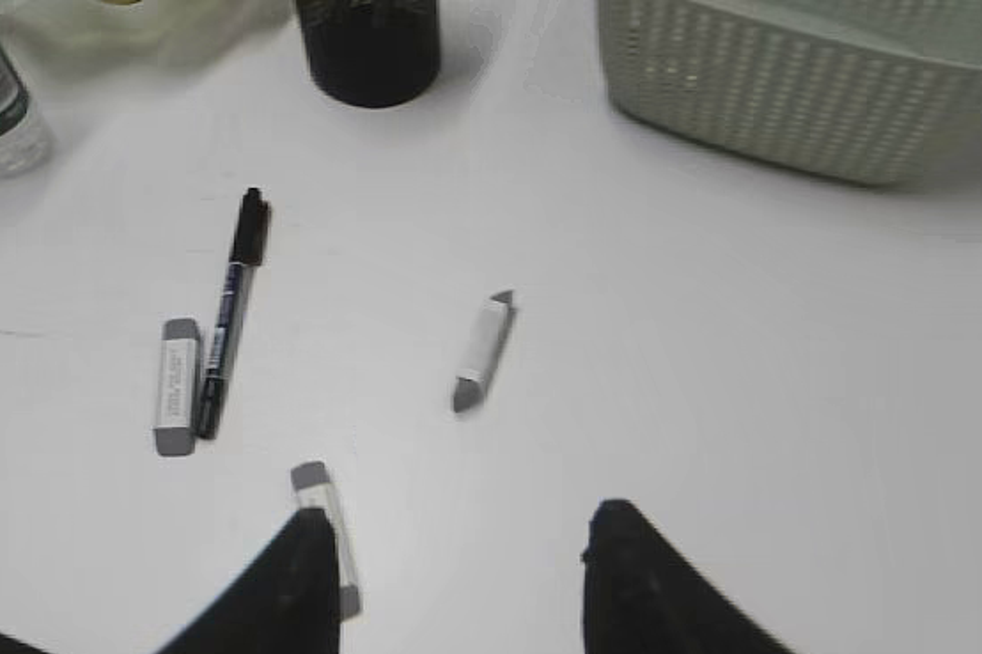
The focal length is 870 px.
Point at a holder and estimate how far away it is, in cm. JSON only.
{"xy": [366, 43], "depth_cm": 43.5}
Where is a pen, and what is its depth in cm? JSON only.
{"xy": [231, 311], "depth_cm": 39.2}
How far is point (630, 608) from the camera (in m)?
0.096
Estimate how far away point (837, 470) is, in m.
0.364
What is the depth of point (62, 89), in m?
0.468
